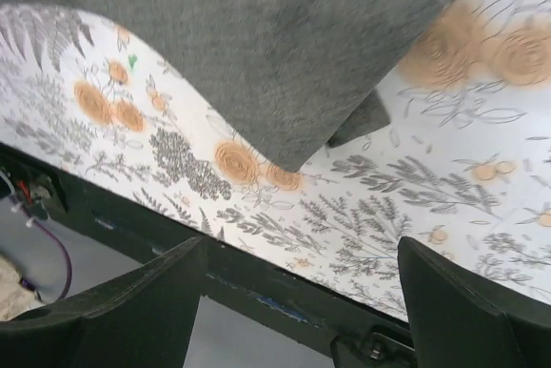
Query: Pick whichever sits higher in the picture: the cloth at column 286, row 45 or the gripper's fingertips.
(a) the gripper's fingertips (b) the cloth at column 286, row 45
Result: (b)
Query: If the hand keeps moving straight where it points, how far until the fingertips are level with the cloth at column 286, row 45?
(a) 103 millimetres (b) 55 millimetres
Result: (a)
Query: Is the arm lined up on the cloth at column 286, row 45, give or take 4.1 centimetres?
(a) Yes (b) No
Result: (a)
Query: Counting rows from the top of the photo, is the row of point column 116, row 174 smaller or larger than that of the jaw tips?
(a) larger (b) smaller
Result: (b)
